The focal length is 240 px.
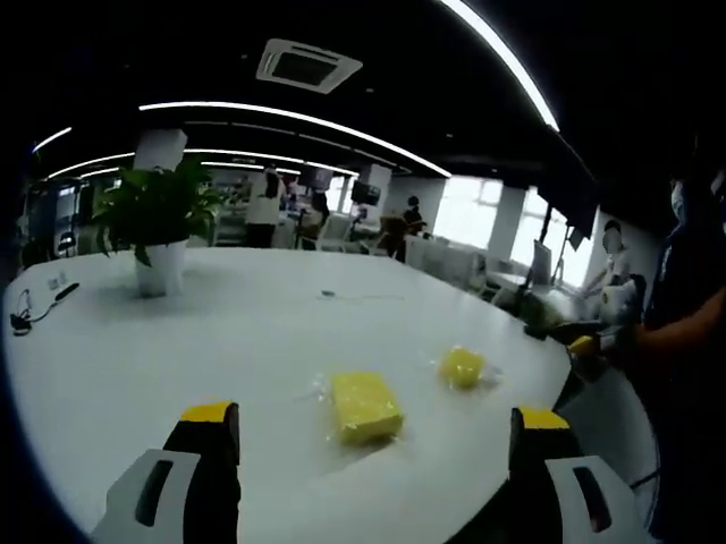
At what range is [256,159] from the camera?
4.975 meters

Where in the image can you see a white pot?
[160, 270]

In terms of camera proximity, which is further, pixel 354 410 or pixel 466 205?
pixel 466 205

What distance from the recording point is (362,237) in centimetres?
394.6

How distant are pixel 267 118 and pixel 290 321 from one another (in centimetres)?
482.3

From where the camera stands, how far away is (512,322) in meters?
0.805

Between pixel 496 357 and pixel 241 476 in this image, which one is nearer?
pixel 241 476

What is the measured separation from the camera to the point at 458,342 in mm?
552

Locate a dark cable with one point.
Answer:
(20, 324)

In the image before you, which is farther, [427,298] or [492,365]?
[427,298]

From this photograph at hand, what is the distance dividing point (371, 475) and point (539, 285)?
1113 mm

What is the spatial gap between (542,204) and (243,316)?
5.142 metres

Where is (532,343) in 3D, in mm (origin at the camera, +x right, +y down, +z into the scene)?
(503, 154, 641)

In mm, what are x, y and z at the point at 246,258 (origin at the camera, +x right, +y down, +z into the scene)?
(-493, -142, 818)

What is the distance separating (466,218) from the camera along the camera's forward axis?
497.1cm

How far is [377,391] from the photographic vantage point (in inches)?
10.89

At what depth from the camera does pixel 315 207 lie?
115.40 inches

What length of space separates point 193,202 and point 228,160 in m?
6.269

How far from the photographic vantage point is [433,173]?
541.5 centimetres

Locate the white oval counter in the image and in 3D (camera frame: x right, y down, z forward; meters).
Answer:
[250, 329], at (-0.234, 0.062, 0.402)
